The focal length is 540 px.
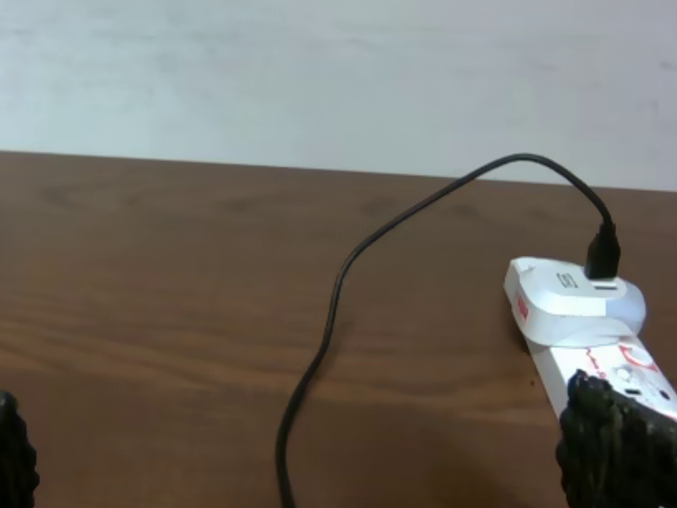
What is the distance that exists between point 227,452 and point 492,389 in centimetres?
16.4

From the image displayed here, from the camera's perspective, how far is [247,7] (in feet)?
1.751

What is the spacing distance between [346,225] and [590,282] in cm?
22.5

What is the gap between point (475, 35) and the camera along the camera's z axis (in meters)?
0.544

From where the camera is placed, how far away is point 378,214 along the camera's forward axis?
528 millimetres

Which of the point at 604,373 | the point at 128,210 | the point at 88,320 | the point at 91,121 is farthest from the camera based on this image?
the point at 91,121

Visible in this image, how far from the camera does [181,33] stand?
0.546 metres

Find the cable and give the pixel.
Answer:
(313, 369)

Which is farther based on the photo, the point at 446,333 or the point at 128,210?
the point at 128,210

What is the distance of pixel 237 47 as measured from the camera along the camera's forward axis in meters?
0.552

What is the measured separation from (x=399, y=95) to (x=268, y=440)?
1.326ft

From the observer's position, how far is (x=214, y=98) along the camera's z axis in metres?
0.580

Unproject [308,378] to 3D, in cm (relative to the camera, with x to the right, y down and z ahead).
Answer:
(-1.9, 7.6, 33.1)

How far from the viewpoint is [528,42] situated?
1.795 feet

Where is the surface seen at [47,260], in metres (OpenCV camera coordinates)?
(-0.244, 0.006, 0.427)

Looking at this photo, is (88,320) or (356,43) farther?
(356,43)

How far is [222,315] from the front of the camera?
1.256 ft

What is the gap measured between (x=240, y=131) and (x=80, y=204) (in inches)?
7.55

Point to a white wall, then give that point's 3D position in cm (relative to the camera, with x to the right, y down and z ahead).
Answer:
[288, 38], at (-5.2, -22.1, 54.8)
